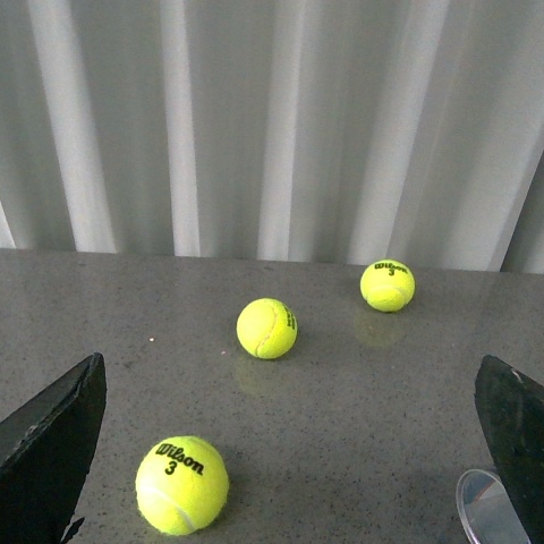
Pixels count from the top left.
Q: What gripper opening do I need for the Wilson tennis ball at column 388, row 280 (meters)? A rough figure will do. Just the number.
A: 0.07
